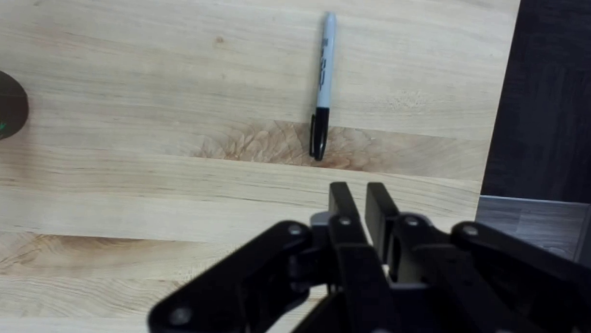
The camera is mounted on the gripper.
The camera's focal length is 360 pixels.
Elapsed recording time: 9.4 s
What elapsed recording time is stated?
The stated elapsed recording time is 9.4 seconds.
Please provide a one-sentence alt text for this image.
A grey marker with a black cap lies on a pale wooden surface in front of a black robotic gripper.
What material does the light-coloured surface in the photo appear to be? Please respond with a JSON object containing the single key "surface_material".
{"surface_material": "wood"}
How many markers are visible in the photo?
One marker
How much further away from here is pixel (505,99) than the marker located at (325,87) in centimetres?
91.7 cm
